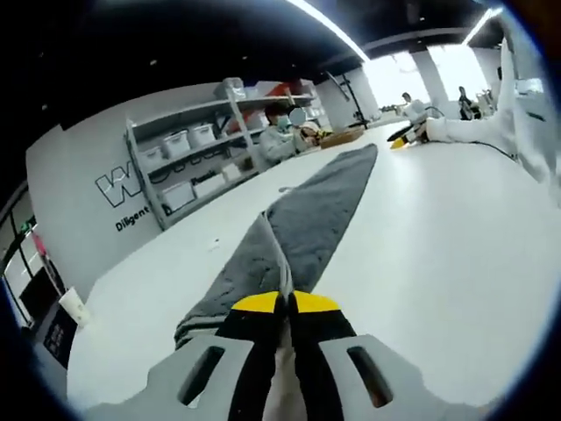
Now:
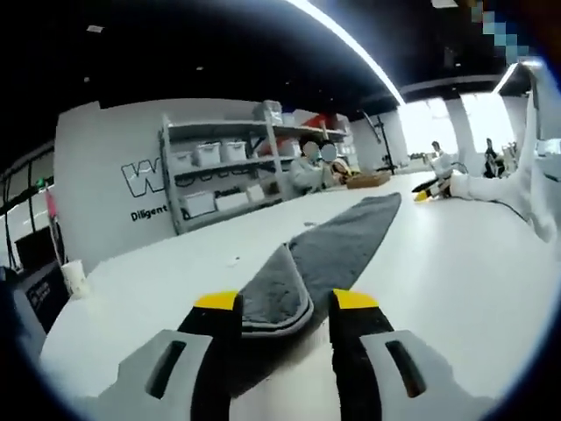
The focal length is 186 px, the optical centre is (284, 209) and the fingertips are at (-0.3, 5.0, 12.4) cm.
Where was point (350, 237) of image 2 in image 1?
[327, 194]
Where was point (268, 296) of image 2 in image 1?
[249, 276]
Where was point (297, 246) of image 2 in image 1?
[274, 214]
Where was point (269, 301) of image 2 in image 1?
[251, 282]
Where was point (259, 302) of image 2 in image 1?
[241, 284]
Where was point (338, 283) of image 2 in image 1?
[320, 246]
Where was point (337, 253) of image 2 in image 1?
[316, 214]
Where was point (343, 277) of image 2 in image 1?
[325, 239]
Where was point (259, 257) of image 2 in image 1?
[237, 233]
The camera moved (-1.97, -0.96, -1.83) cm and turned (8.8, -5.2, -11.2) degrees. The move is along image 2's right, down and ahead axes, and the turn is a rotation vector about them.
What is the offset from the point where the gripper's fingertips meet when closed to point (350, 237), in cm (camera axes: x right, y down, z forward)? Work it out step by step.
In image 1: (327, 194)
Lens distortion: small
With the camera's turn undone = (327, 194) rotated by (-8.8, 5.2, 11.2) degrees = (345, 233)
Parallax in x = 345 - 350 = -5 px, too small to triangulate
Depth ≈ 34.5 cm
Right of the camera ≈ 12.9 cm
Down from the camera ≈ 5.4 cm
Offset = (right, down, depth) - fingertips = (12.9, 5.4, 34.5) - (-0.3, 5.0, 12.4) = (13.2, 0.4, 22.1) cm
Between the fingers? no
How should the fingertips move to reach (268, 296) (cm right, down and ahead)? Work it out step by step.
In image 1: (249, 276)
Lens distortion: too large to triangulate
Depth ≈ 19.2 cm
Right of the camera ≈ -1.7 cm
Down from the camera ≈ 9.6 cm
Offset = (right, down, depth) - fingertips = (-1.7, 9.6, 19.2) - (-0.3, 5.0, 12.4) = (-1.4, 4.6, 6.8) cm
Between the fingers? no
